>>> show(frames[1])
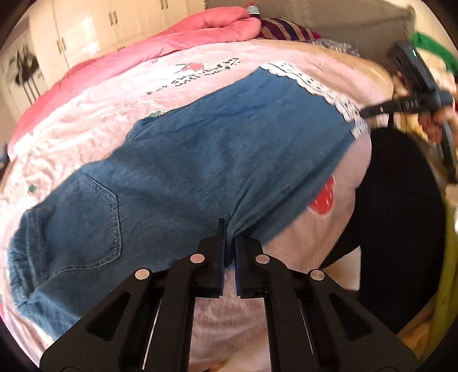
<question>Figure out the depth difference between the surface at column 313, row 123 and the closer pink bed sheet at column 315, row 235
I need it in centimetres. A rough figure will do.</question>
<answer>~4 cm</answer>
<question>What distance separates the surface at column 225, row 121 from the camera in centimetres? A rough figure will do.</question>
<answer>~19 cm</answer>
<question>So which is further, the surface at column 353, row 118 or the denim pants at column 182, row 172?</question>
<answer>The surface at column 353, row 118</answer>
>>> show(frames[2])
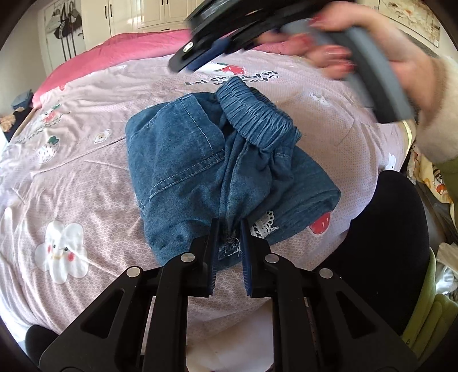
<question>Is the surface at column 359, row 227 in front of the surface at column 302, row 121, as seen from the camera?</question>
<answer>Yes</answer>
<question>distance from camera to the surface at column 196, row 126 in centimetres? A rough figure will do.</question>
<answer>~14 cm</answer>
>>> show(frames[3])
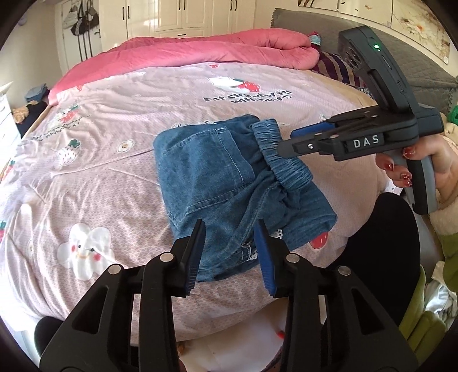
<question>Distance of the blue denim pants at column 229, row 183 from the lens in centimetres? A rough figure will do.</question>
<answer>~16 cm</answer>
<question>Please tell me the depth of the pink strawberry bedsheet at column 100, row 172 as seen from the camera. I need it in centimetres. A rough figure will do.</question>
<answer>~23 cm</answer>
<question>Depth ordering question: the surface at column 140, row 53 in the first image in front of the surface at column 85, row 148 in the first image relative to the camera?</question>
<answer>No</answer>
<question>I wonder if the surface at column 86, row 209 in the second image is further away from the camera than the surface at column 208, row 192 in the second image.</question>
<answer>Yes</answer>
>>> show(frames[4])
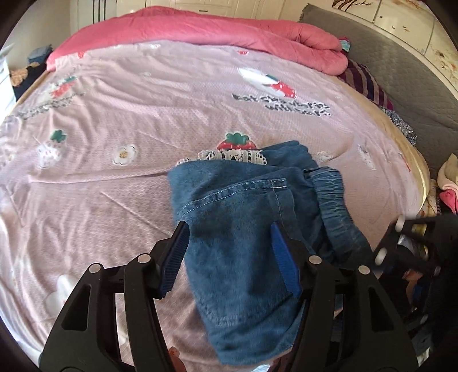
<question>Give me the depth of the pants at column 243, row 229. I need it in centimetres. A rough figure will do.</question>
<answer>~12 cm</answer>
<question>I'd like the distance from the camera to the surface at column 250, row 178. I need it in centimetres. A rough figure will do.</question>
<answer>~14 cm</answer>
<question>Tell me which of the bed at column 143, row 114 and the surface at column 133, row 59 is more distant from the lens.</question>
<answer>The surface at column 133, row 59</answer>
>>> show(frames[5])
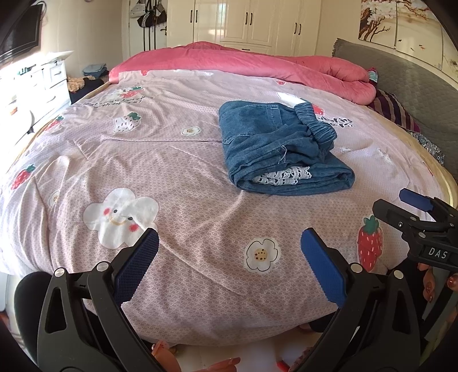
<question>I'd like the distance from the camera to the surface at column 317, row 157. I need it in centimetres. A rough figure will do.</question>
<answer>~21 cm</answer>
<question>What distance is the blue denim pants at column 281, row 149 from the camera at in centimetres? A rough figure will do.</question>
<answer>~18 cm</answer>
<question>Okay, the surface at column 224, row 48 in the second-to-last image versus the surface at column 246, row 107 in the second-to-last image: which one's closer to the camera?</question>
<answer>The surface at column 246, row 107 in the second-to-last image</answer>
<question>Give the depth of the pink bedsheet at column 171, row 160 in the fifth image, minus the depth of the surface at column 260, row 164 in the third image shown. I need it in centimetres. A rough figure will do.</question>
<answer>5 cm</answer>
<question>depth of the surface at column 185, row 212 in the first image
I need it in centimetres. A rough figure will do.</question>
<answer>~13 cm</answer>
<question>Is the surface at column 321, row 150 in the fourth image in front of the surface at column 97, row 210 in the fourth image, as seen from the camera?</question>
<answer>No</answer>
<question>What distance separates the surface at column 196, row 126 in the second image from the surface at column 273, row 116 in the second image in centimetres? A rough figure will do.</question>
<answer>~6 cm</answer>
